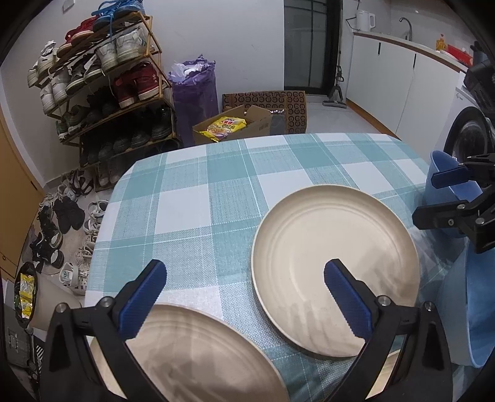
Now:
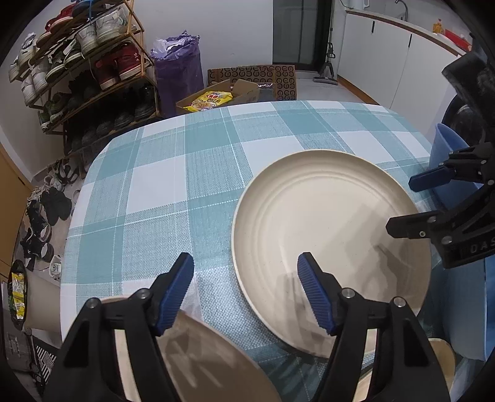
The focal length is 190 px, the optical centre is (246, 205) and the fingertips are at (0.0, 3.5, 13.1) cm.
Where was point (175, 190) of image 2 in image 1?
[200, 216]
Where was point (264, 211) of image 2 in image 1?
[278, 237]
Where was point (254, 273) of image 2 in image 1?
[268, 287]
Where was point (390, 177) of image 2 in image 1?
[388, 208]
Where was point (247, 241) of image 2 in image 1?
[264, 261]
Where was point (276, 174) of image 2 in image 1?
[289, 205]
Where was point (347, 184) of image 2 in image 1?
[349, 215]
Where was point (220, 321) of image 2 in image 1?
[238, 325]
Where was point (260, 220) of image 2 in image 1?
[274, 244]
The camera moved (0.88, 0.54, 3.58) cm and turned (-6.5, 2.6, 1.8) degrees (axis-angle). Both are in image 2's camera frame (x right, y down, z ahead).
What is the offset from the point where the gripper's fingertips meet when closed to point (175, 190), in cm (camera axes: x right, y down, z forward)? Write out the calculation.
In image 1: (200, 216)
Lens distortion: too large to triangulate
Depth by eye ≈ 19.8 cm
Right of the camera ≈ -7.7 cm
Down from the camera ≈ -1.6 cm
Offset = (right, down, depth) - fingertips = (-7.7, -1.6, 19.8) - (0.0, 3.5, 13.1) = (-7.7, -5.1, 6.7) cm
If I closed now, would that point be between the fingertips? no
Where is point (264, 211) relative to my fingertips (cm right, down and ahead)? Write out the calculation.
In image 1: (278, 237)
Lens distortion: small
Corrected for the turn = (278, 237) rotated by (6.5, -2.6, -1.8) degrees = (269, 214)
Disparity in x = 269 - 264 = 5 px, too small to triangulate
Depth by eye ≈ 16.6 cm
Right of the camera = (x - centre x) * depth / focal length = (264 - 246) * 16.6 / 190 = 1.6 cm
Down from the camera = (y - centre y) * depth / focal length = (211 - 205) * 16.6 / 190 = 0.5 cm
Offset = (right, down, depth) - fingertips = (1.6, 0.5, 16.6) - (0.0, 3.5, 13.1) = (1.6, -3.0, 3.5) cm
If I closed now, would that point be between the fingertips? no
